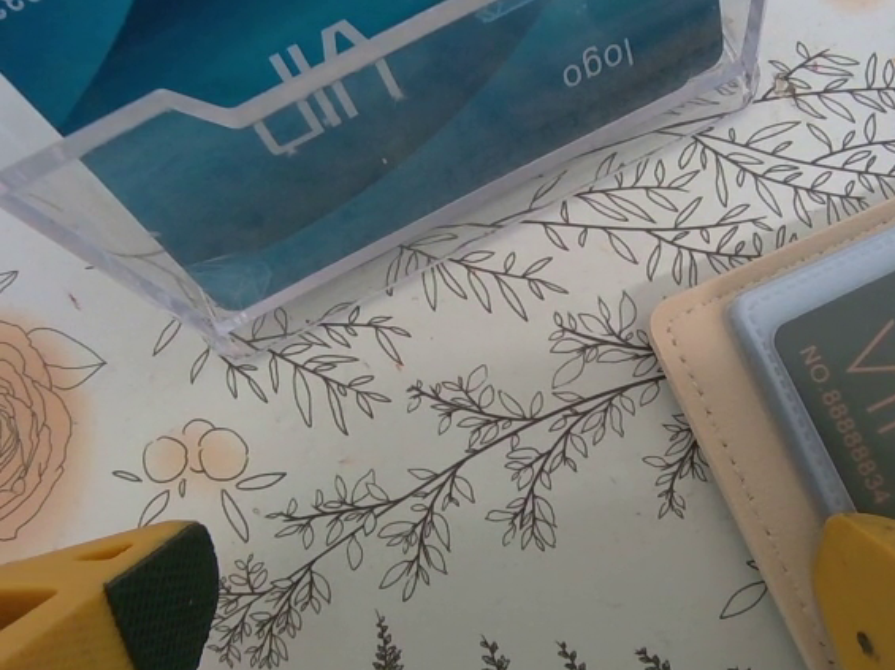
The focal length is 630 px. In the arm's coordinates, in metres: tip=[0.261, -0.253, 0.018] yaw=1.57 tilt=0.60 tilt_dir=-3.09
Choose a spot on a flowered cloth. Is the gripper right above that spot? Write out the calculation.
Flowered cloth: at (476, 460)
Spot straight below the gripper: (515, 535)
Offset right in the image ≈ -0.006 m
Offset up in the image ≈ 0.013 m
Image right, in the arm's axes = (cos(yaw), sin(yaw)) = (cos(1.57), sin(1.57)) = (0.001, 1.000)
Image up, in the arm's axes = (-sin(yaw), cos(yaw)) = (-1.000, 0.001)
Move = offset right * image right + offset up * image up = -0.006 * (0.001, 1.000) + 0.013 * (-1.000, 0.001) = (-0.013, -0.006) m
Target = tip + move = (0.261, -0.253) + (-0.013, -0.006) = (0.248, -0.259) m
Distance to move = sqrt((-0.013)^2 + (-0.006)^2) = 0.014 m
Lined up (within 0.02 m)? 0.014 < 0.02, so yes
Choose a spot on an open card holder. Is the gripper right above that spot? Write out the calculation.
Open card holder: at (713, 396)
Spot straight below the gripper: (515, 535)
Offset right in the image ≈ 0.034 m
Offset up in the image ≈ 0.023 m
Image right, in the arm's axes = (cos(yaw), sin(yaw)) = (cos(1.57), sin(1.57)) = (0.001, 1.000)
Image up, in the arm's axes = (-sin(yaw), cos(yaw)) = (-1.000, 0.001)
Move = offset right * image right + offset up * image up = 0.034 * (0.001, 1.000) + 0.023 * (-1.000, 0.001) = (-0.023, 0.034) m
Target = tip + move = (0.261, -0.253) + (-0.023, 0.034) = (0.238, -0.219) m
Distance to move = sqrt((-0.023)^2 + 0.034^2) = 0.041 m
Lined up (within 0.02 m)? 0.041 >= 0.02, so no
